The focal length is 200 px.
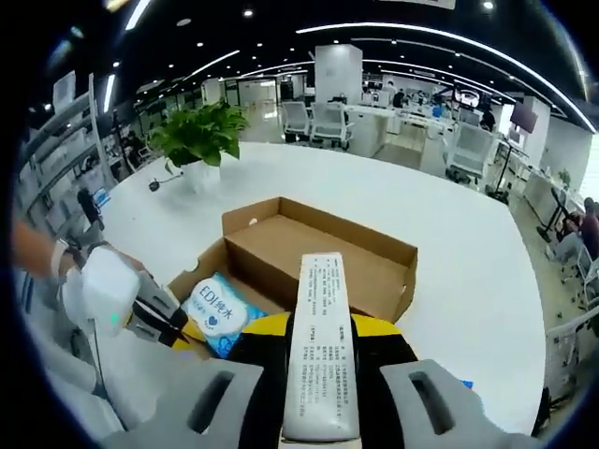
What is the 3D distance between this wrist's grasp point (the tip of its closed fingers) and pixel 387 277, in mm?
187

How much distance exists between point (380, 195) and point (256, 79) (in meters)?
6.346

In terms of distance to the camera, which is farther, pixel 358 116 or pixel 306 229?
pixel 358 116

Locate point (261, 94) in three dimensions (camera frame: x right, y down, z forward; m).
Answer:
(-1.571, -4.028, 4.862)

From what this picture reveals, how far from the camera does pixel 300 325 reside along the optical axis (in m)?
0.086

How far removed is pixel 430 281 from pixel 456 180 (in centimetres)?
232.6

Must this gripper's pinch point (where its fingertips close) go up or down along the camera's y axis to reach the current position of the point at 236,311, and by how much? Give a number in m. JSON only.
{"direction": "down", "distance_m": 0.060}

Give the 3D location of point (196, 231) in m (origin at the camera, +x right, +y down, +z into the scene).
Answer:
(-0.320, 0.011, 0.472)

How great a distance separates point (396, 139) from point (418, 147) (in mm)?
512

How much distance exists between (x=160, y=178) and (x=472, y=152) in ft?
8.519

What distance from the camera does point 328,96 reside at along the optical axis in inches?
167.21

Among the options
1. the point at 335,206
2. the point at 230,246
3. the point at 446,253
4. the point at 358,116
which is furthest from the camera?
the point at 358,116

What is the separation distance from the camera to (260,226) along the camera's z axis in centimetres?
36.8

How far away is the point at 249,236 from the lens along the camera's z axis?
33.1cm

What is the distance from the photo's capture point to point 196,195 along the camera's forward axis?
2.068 ft

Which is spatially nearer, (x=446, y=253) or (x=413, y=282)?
(x=413, y=282)

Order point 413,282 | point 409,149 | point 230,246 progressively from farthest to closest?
1. point 409,149
2. point 230,246
3. point 413,282

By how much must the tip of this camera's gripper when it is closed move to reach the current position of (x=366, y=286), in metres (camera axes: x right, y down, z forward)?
(0.061, 0.025, 0.127)

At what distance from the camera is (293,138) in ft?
10.643

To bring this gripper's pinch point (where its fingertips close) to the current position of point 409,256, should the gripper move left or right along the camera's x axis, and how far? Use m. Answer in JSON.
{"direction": "right", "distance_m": 0.155}

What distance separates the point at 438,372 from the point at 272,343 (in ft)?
0.217

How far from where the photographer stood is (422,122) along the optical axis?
2189 millimetres

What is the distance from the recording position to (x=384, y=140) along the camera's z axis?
3.209m

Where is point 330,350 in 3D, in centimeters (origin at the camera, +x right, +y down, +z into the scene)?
(0.7, 5.2, 7.2)

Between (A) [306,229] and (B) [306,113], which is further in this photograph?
(B) [306,113]

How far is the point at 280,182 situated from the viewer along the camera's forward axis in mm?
663

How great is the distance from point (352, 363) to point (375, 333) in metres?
0.021
